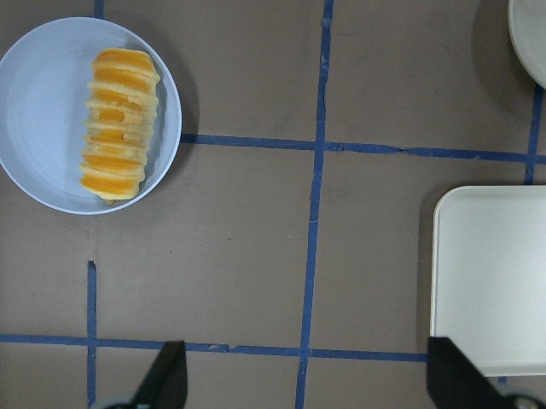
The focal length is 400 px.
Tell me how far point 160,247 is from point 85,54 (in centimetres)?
21.9

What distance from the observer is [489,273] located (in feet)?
1.473

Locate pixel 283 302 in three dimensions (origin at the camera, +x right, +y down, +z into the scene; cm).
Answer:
(1.1, 11.1, 45.2)

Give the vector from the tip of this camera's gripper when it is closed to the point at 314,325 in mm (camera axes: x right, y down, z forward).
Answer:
(34, 81, 295)

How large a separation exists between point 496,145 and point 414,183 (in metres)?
0.100

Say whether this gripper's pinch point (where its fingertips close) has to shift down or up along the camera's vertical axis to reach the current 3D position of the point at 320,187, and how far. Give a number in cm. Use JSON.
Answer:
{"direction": "up", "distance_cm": 7.9}

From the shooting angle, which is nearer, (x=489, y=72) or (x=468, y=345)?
(x=489, y=72)

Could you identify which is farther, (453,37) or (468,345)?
(468,345)

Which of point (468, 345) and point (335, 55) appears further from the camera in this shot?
point (468, 345)

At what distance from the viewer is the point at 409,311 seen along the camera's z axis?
45.6 centimetres

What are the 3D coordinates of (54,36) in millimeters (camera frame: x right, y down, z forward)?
(-223, -172, 399)

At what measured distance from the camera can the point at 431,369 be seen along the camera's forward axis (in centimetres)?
14.2

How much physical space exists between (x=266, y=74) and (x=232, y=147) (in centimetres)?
8.6

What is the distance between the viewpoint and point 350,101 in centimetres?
42.8

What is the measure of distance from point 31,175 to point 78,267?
0.112 metres

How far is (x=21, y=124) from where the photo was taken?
0.421 meters

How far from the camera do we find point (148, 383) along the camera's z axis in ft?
0.379

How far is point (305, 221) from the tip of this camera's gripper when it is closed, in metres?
0.286

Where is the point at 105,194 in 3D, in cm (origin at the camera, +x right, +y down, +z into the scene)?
(-16.9, -1.1, 39.6)

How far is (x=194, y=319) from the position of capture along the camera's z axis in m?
0.452

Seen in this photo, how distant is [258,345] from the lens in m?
0.457

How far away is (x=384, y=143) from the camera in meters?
0.434

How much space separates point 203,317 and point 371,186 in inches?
9.49

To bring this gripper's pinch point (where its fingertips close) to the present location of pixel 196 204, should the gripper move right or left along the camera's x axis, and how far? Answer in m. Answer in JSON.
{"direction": "left", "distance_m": 0.098}

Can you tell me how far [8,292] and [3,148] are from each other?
0.533 feet
